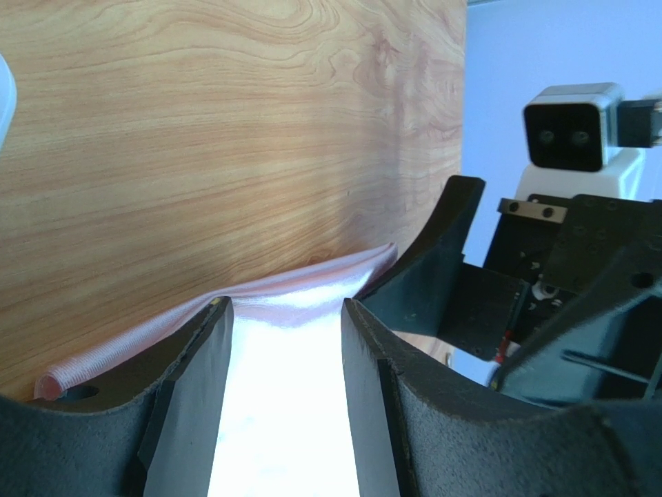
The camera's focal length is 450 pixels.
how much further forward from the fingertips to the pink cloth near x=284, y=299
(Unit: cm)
2.4 centimetres
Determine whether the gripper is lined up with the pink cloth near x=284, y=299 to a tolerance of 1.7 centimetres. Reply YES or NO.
NO
